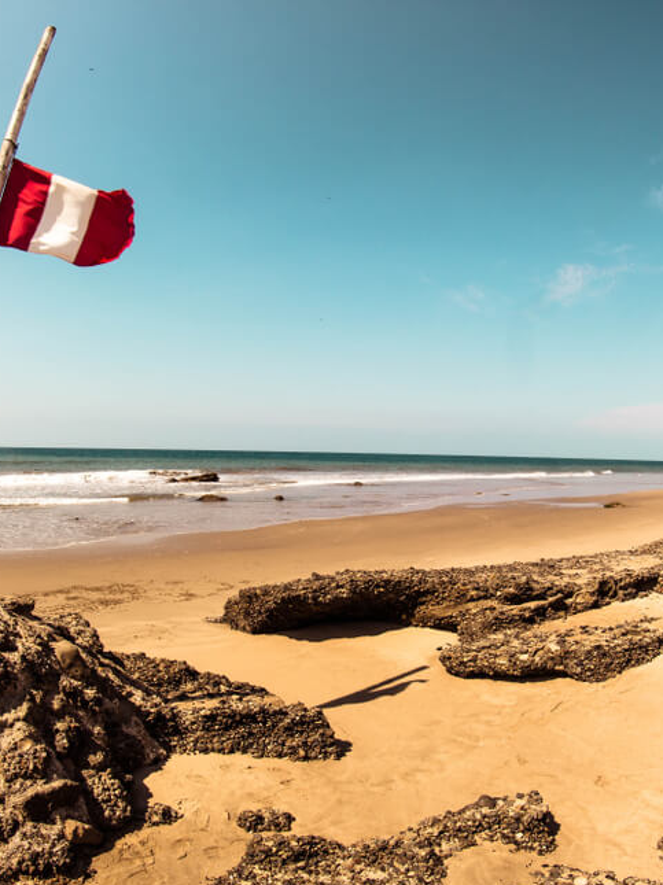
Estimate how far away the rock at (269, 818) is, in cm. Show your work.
Edge pixels: (236, 821), (295, 819)
Physical span ≈ 35.1 cm
Span in the image = √((295 − 236)² + (821 − 819)²) = 59 px
Focal length ≈ 590 px
Depth = focal length × physical span ÷ span in the image = 590 × 35.1 ÷ 59 = 351.0 cm
